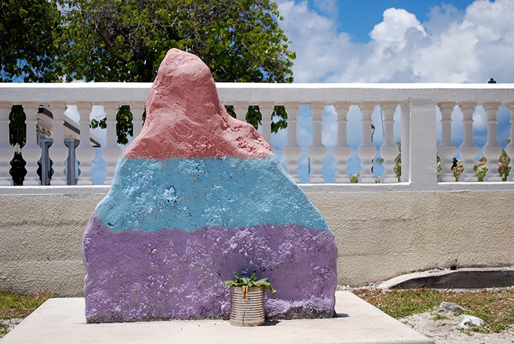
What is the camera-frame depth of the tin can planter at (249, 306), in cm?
372.9
